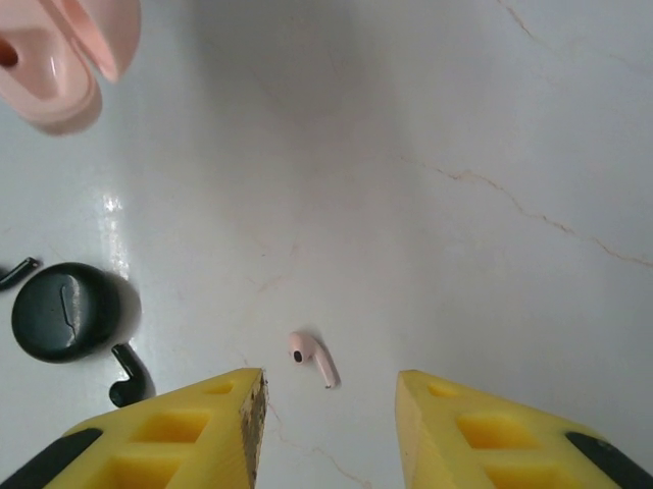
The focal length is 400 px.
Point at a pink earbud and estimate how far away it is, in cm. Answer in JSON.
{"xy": [307, 345], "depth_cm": 20.0}
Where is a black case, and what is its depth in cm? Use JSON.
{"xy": [64, 311], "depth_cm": 18.9}
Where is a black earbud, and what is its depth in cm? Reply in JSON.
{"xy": [132, 374], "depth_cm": 19.6}
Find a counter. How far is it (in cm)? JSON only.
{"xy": [459, 153], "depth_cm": 22.6}
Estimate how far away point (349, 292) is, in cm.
20.8
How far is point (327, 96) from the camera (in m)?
0.237
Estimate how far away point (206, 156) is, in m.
0.229
